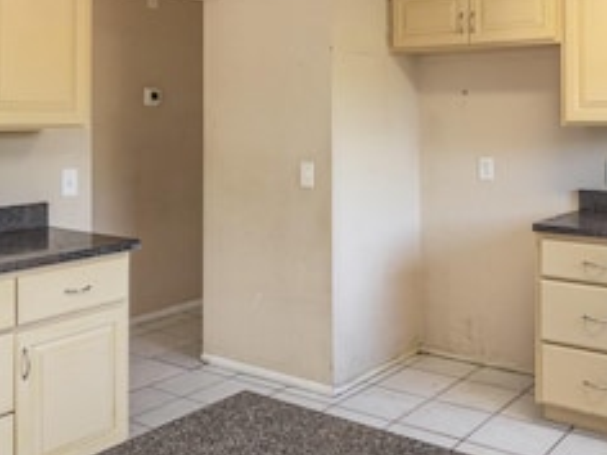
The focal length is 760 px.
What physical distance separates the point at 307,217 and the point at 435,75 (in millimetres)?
1138

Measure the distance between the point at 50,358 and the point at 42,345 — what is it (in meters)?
0.06

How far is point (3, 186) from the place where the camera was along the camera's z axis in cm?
321

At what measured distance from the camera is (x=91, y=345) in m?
2.90

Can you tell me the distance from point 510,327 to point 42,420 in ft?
7.80

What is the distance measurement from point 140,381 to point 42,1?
2.06m

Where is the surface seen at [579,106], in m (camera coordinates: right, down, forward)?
(1.25, -0.55, 3.32)

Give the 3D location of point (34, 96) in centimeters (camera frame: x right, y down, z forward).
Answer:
(-101, -51, 290)

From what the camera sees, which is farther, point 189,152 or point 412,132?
point 189,152

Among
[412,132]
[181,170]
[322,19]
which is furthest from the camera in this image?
[181,170]

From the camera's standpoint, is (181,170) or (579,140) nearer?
(579,140)

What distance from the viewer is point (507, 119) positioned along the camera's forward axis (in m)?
3.92

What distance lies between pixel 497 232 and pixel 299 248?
3.55 ft

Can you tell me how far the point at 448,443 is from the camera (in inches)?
130

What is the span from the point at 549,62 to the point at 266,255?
1.75 meters

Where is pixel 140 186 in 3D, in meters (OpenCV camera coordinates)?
(-1.06, -0.29, 5.07)

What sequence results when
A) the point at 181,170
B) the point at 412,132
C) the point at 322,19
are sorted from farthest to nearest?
the point at 181,170 → the point at 412,132 → the point at 322,19

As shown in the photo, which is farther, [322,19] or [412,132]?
[412,132]

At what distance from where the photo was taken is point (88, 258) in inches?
112

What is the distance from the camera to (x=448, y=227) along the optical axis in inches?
167

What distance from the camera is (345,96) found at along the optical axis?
12.1ft

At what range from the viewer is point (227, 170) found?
13.4 ft

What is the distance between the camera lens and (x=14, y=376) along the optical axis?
2681 mm
